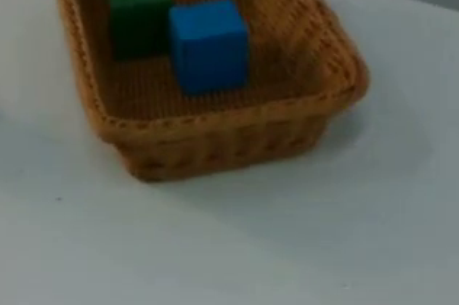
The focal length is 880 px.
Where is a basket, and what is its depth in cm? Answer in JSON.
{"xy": [230, 140], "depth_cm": 59.6}
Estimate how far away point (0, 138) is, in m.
0.67
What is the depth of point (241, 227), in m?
0.59
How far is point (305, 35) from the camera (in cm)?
67.5
